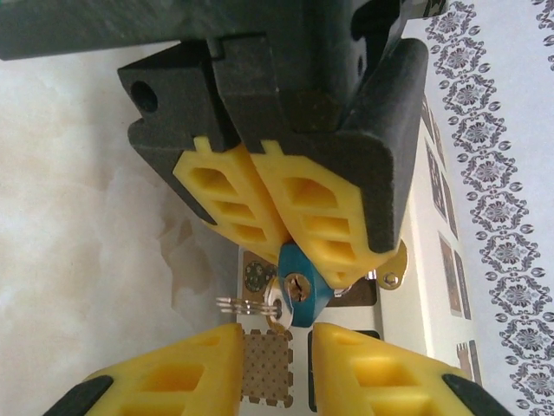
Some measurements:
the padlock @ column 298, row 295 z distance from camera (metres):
0.095
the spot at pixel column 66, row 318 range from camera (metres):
0.132
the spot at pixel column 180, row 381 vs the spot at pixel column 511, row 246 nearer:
spot at pixel column 180, row 381
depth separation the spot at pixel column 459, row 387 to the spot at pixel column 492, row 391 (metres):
0.430
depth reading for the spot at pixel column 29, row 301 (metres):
0.125
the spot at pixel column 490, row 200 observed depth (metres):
0.492
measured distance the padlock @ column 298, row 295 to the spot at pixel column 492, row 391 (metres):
0.556
